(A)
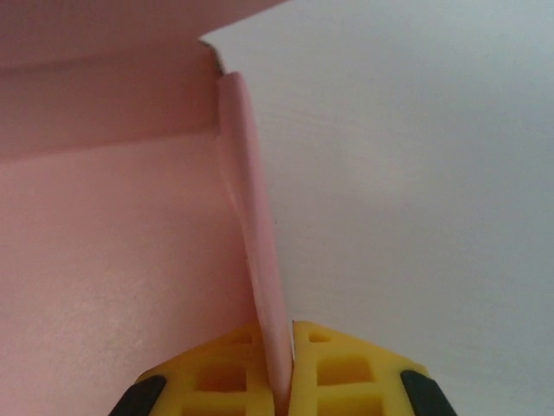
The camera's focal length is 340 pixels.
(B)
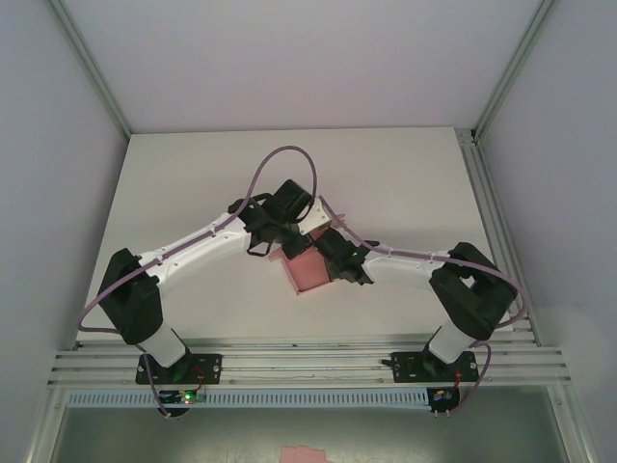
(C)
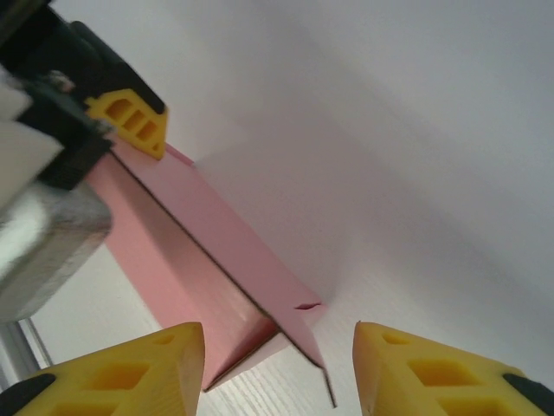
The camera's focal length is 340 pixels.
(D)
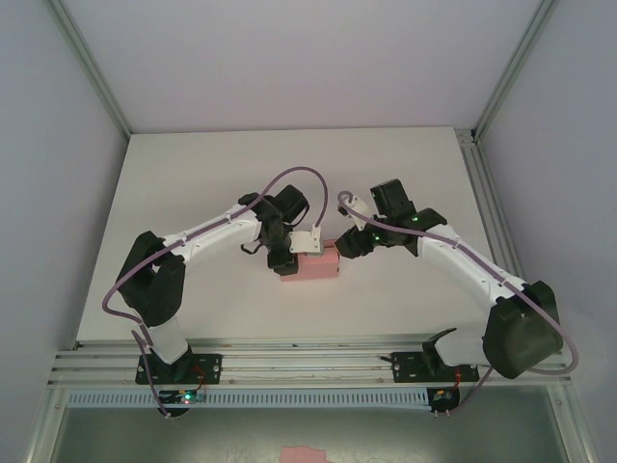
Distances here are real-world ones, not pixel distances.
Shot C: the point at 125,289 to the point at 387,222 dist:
7.8 in
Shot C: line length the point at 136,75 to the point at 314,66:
6.0 in
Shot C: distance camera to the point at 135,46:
12.1 in
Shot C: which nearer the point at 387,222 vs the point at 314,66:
the point at 387,222
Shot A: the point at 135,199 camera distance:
3.9 in
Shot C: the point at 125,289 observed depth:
10.1 in
